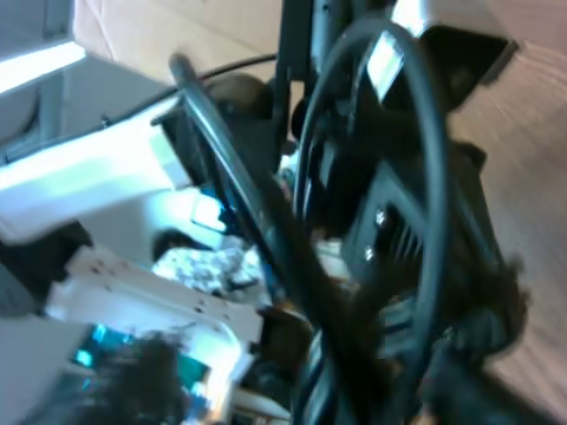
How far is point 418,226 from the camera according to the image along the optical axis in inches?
5.65

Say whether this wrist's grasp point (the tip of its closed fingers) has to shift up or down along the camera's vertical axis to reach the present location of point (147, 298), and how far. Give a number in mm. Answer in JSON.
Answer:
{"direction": "down", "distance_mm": 47}

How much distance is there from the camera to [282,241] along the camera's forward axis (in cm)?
9.3

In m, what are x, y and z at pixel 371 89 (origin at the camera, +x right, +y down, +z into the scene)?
(0.039, -0.055, 0.168)

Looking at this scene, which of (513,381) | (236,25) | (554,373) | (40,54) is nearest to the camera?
(554,373)

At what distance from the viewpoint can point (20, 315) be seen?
0.354 m

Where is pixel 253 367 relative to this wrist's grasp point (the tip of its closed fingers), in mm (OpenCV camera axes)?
(-35, 121, 291)

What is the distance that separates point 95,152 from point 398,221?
0.739 ft

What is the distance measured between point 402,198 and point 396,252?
0.086 ft

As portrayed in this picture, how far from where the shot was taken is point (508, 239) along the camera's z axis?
0.333 meters

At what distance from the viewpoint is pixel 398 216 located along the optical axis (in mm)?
156

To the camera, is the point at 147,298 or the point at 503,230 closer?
the point at 503,230

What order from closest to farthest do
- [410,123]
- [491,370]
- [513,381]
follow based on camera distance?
[410,123] < [513,381] < [491,370]

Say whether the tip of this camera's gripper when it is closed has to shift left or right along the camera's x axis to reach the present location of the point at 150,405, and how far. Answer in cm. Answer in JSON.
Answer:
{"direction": "left", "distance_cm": 2.9}

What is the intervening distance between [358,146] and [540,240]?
0.742ft

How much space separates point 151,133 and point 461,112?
0.421 meters

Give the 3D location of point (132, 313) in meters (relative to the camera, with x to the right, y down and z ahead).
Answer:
(-0.143, 0.096, 0.375)

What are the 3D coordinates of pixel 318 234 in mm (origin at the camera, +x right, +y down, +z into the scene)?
(19, 11, 201)

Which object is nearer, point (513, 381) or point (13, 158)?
point (513, 381)

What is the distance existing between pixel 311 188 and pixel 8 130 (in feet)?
12.598

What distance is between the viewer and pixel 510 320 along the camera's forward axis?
0.417 feet

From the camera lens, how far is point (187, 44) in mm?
790

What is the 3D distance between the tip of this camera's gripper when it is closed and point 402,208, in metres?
0.079

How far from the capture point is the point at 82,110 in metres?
3.377

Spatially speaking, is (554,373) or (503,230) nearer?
(554,373)

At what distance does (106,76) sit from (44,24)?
0.538m

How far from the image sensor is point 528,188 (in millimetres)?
333
